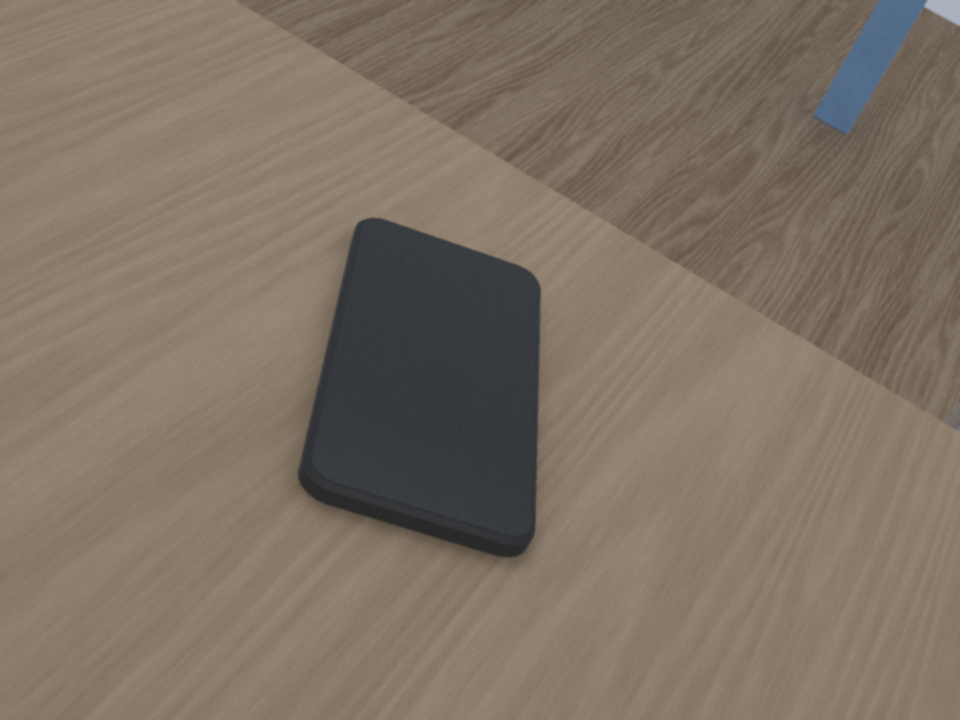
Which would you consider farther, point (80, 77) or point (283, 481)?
point (80, 77)

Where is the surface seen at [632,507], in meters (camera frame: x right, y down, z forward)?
(0.047, 0.045, 0.434)

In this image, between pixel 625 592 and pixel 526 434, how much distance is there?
0.058 m

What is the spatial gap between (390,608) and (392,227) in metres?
0.167

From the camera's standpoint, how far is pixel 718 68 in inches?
125.17

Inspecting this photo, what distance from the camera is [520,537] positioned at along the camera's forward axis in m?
0.393

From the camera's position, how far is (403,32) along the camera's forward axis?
2730mm

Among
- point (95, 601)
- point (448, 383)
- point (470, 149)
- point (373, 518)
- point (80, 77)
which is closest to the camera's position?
point (95, 601)

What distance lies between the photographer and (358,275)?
0.462 m

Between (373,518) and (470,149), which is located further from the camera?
(470,149)

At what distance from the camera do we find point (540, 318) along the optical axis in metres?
0.497

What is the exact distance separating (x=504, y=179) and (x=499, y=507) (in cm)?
20.1

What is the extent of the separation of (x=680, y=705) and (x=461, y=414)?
10.8 centimetres

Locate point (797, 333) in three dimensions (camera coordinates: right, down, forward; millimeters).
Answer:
(535, -45, 2381)

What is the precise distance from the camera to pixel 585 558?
409mm

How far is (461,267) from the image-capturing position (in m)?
0.488

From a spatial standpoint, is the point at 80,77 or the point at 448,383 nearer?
the point at 448,383

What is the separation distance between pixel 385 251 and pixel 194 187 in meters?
0.069

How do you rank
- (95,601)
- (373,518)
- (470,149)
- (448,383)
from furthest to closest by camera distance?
1. (470,149)
2. (448,383)
3. (373,518)
4. (95,601)

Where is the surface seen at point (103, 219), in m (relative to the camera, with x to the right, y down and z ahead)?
(-0.120, -0.045, 0.450)

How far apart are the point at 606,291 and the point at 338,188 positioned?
0.106m

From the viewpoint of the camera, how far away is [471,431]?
42.1 cm

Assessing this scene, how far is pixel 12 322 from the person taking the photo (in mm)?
398
